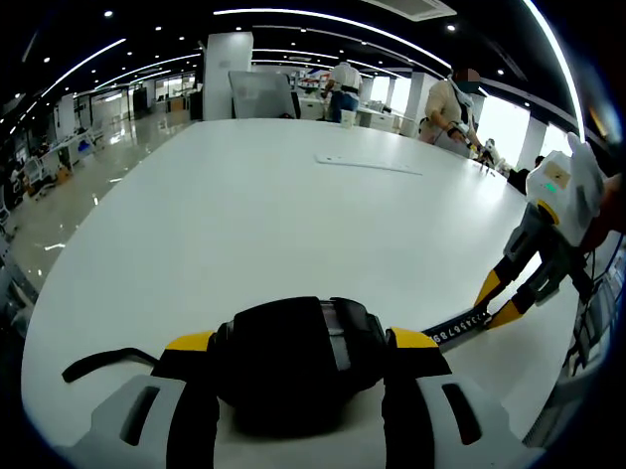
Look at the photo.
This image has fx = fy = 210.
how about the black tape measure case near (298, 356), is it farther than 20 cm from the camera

No

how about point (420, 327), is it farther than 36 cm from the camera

No

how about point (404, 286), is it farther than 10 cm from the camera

Yes

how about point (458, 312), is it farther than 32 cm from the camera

No

